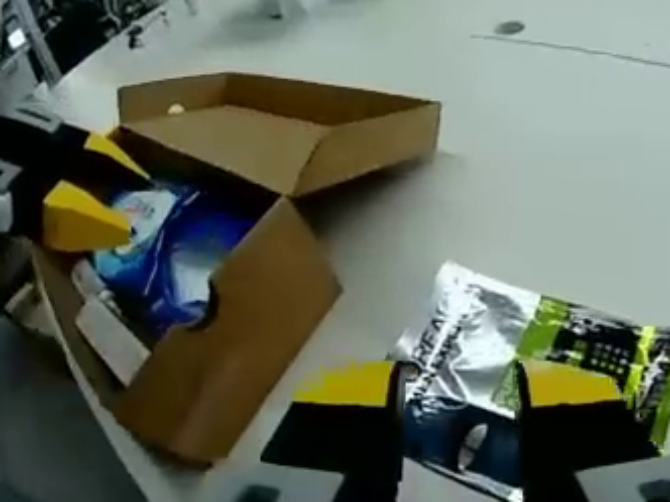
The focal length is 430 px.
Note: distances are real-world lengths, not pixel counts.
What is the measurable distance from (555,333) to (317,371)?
0.142m

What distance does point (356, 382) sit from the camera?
102 millimetres

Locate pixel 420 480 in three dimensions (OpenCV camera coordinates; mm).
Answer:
(35, 121, 196)

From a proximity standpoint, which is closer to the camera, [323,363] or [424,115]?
[323,363]

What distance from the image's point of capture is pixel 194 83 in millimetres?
458

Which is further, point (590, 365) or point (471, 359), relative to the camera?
point (471, 359)

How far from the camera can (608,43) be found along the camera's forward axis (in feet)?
1.169

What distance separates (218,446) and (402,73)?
40.8cm

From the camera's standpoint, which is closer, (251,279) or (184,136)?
(251,279)

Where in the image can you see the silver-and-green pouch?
[545,361]

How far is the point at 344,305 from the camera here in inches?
11.07

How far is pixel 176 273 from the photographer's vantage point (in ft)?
0.923

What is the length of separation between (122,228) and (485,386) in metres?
0.201

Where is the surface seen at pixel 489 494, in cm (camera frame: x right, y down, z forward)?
(6.5, 12.5, 17.7)

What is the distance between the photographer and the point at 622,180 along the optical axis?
0.251 meters

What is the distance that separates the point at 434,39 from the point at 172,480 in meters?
0.536

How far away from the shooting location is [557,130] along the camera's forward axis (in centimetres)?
30.6

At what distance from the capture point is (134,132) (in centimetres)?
37.9
